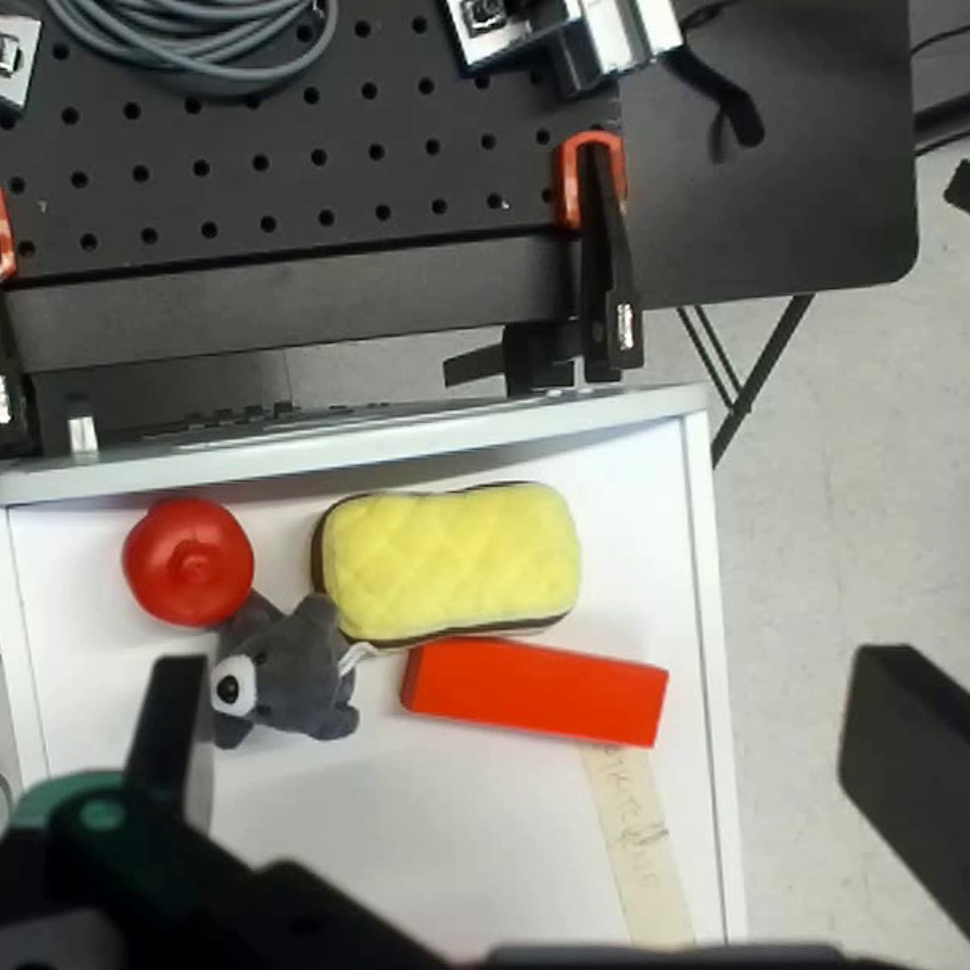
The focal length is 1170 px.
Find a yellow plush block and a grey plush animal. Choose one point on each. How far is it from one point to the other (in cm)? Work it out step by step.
Yellow plush block: pixel (433, 562), depth ≈ 35.9 cm
Grey plush animal: pixel (285, 654), depth ≈ 35.3 cm
Gap in the image plane ≈ 5.3 cm
Depth gap = 35.9 − 35.3 = 0.6 cm
Total distance = √(gap in the image plane² + depth gap²) = √(5.3² + 0.6²) = 5.3 cm
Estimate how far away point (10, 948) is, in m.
0.11
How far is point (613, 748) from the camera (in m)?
0.43
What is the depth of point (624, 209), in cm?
53.0
